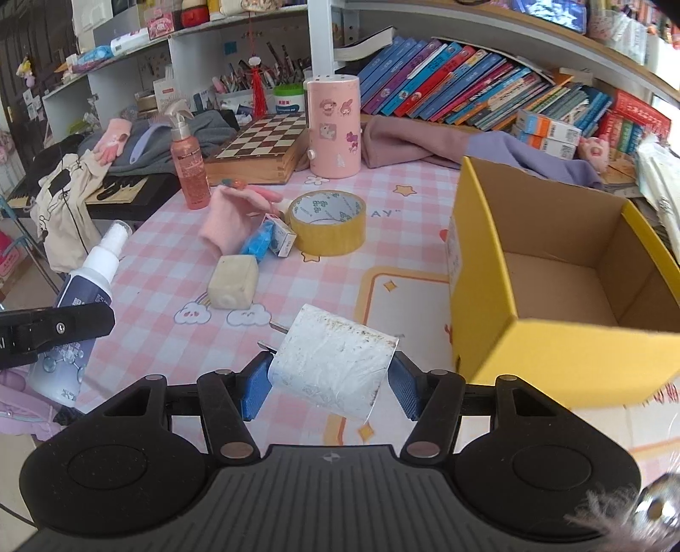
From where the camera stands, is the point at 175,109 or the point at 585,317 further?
the point at 175,109

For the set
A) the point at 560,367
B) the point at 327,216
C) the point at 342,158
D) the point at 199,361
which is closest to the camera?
the point at 560,367

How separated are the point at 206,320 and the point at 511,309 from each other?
0.270 meters

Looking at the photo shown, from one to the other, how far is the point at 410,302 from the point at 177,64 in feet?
2.691

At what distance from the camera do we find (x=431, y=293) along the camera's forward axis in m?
0.318

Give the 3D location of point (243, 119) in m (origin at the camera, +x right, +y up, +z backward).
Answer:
(-0.220, 0.418, -0.714)

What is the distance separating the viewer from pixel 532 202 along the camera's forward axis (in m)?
0.299

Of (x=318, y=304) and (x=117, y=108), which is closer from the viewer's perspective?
(x=318, y=304)

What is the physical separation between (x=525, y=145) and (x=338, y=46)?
44.3 cm

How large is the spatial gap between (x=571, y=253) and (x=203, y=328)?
17.74 inches

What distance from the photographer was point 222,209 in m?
0.332

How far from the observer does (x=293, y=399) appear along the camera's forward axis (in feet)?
0.799

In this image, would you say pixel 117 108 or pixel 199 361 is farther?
pixel 117 108

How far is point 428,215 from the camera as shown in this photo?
0.418 metres

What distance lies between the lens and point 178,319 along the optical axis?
0.998 feet

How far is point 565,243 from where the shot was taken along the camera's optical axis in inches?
12.57

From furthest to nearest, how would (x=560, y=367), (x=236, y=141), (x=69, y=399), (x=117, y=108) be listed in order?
(x=117, y=108), (x=236, y=141), (x=560, y=367), (x=69, y=399)

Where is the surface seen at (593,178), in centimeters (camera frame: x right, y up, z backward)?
(53.6, 21.4, -45.3)

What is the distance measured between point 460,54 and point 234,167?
51.0 centimetres

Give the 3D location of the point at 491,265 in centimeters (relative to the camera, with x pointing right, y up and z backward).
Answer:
(10.7, 1.2, -19.0)

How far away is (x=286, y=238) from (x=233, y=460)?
12.14 inches

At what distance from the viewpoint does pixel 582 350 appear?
0.490 feet

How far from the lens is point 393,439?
0.709ft
